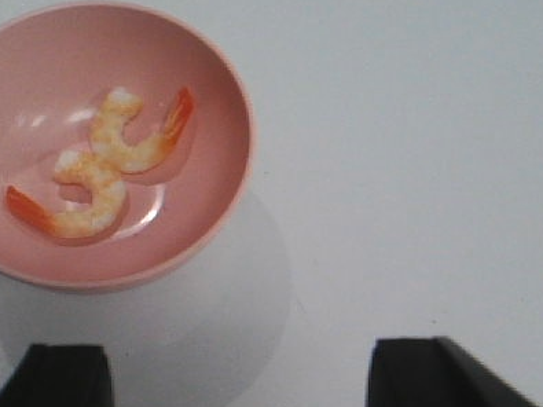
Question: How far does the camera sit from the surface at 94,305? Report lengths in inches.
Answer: about 12.0 in

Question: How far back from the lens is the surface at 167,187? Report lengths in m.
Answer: about 0.318 m

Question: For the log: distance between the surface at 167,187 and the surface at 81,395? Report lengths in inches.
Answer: about 9.1 in

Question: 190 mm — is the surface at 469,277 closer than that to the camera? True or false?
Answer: false

